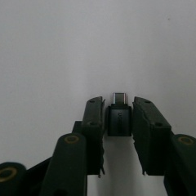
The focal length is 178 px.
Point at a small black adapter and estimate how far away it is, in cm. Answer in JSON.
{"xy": [119, 119], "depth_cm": 9.0}
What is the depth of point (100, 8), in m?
0.12
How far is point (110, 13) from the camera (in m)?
0.12
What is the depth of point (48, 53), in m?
0.12
